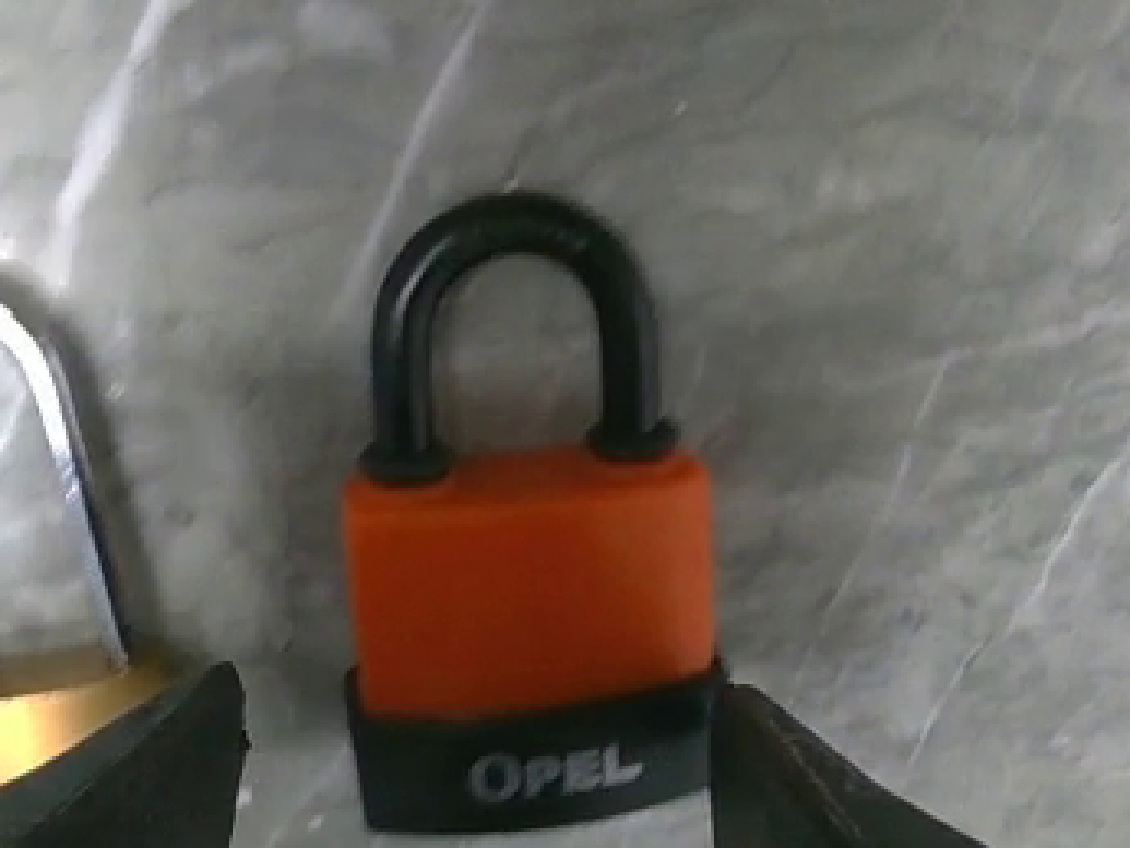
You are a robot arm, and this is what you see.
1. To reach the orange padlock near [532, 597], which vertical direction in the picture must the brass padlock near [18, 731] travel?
Up
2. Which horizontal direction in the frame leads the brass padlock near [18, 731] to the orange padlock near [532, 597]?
Right
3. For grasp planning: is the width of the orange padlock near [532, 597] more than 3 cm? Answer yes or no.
Yes
